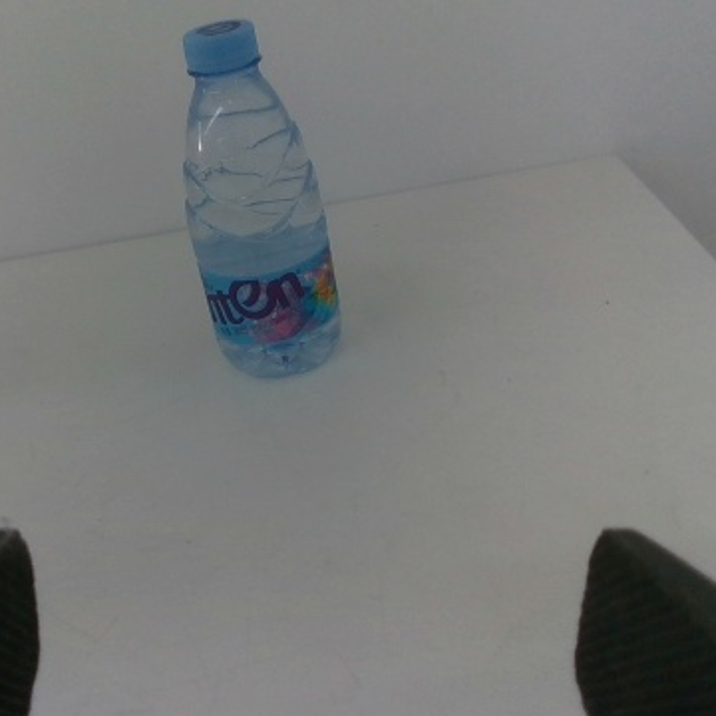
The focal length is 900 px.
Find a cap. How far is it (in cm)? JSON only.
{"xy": [223, 50], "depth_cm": 37.9}
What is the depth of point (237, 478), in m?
0.400
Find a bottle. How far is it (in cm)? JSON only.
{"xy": [253, 201], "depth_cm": 40.8}
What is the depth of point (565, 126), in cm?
62.4
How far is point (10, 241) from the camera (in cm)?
66.5
